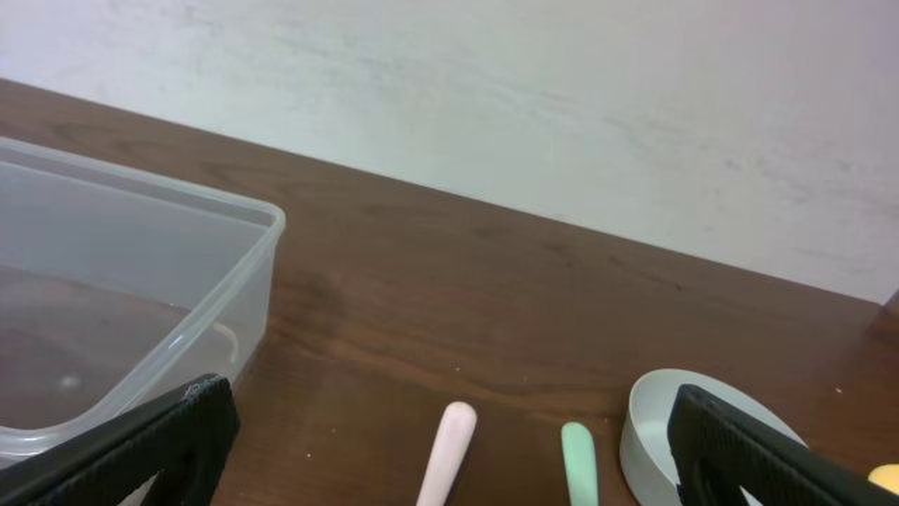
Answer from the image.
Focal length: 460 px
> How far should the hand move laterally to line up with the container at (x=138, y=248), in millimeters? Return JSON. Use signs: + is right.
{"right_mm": -222}
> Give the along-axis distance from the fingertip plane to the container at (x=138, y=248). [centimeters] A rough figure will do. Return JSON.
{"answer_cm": 22}
